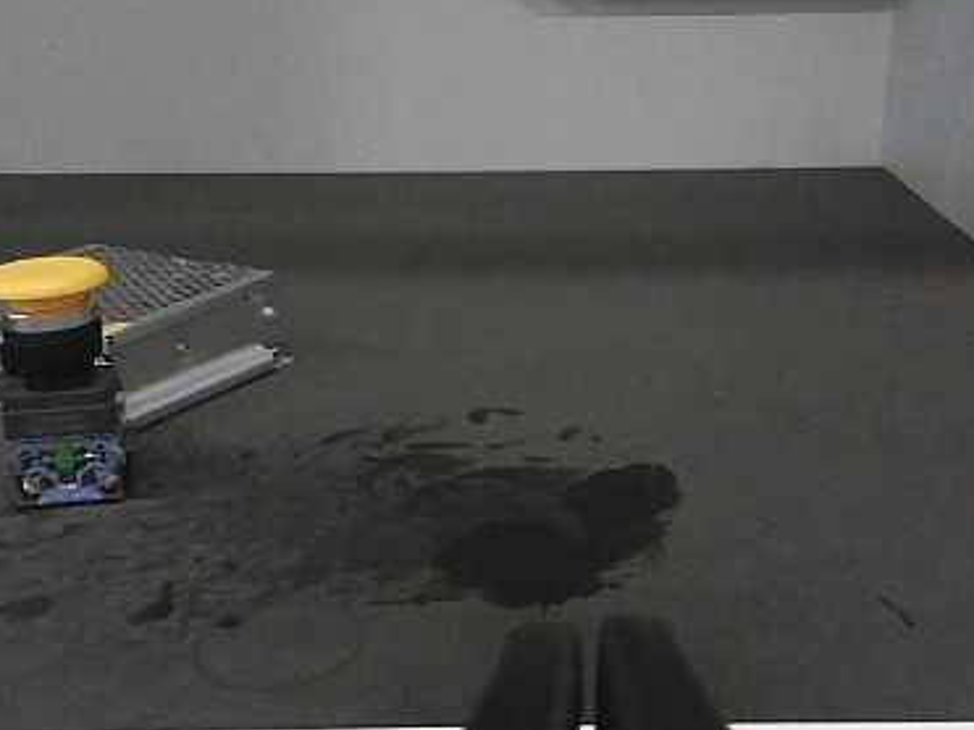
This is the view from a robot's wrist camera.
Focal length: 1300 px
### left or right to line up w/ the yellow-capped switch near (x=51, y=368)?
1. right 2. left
2

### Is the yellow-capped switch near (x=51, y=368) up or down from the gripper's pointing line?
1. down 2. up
1

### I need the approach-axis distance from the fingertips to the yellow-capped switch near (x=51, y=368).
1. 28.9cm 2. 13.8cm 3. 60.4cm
1

